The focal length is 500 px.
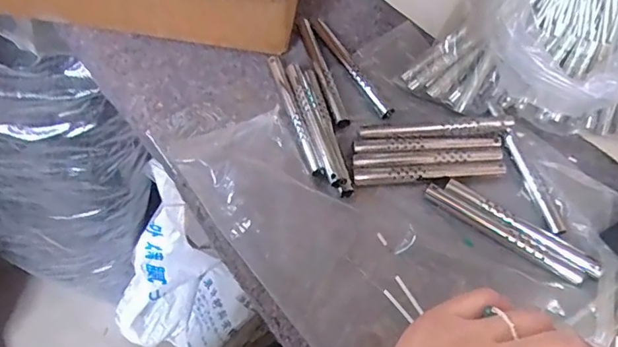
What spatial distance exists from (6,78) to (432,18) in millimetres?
444

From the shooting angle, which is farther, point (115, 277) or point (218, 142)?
point (115, 277)

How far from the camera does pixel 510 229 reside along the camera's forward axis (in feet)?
1.12

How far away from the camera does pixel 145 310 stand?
2.769 feet

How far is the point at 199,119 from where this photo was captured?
378 mm

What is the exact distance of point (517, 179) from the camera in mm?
357

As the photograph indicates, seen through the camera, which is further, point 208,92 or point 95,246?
point 95,246

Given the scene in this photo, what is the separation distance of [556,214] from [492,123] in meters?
0.08

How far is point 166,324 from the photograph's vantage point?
86.4 cm

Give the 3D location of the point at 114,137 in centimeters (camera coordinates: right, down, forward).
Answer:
(-24.5, -4.5, 63.5)

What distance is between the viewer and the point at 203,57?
0.41 metres

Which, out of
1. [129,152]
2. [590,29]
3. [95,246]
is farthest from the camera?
[95,246]

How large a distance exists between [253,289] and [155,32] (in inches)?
9.02

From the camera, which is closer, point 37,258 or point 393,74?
point 393,74

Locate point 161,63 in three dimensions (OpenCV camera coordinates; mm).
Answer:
(-118, -88, 403)

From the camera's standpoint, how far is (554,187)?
1.169 feet

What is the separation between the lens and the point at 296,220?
0.33 meters

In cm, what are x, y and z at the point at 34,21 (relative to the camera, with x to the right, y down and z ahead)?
(-23.4, -13.0, 42.9)

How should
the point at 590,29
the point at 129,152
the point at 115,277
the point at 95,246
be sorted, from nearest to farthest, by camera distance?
the point at 590,29, the point at 129,152, the point at 95,246, the point at 115,277

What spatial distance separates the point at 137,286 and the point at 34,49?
0.47 m

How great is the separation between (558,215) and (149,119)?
29.8cm

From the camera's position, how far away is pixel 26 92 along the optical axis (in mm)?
556

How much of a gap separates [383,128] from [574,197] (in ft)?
0.47
